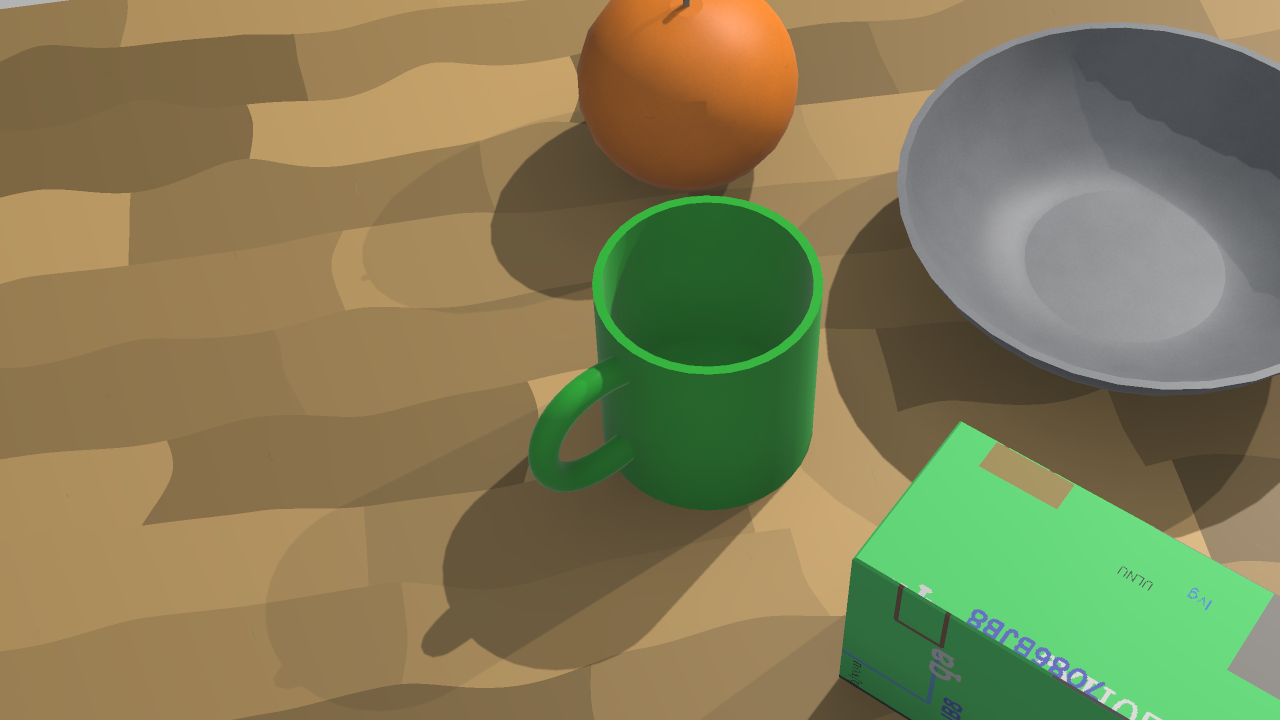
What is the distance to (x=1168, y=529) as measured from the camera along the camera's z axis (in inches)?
25.31

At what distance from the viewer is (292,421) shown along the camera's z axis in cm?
67.9

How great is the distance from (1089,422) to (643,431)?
0.521ft

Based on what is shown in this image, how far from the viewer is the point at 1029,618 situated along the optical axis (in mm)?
542

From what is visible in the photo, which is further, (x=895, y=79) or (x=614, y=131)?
(x=895, y=79)

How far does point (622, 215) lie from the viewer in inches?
28.83

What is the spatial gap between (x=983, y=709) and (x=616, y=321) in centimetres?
17.8

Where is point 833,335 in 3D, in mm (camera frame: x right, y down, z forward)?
(69, -9, 695)

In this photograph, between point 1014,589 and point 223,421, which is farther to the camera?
point 223,421

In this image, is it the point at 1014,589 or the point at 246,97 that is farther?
the point at 246,97

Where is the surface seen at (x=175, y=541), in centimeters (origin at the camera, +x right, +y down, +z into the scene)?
(-15.5, 6.1, 65.1)

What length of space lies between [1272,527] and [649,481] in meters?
0.206

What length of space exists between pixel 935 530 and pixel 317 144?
318mm

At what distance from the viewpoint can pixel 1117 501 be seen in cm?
65.0

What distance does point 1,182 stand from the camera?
0.751 metres

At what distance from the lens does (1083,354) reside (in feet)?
2.234

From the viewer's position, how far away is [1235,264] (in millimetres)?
704
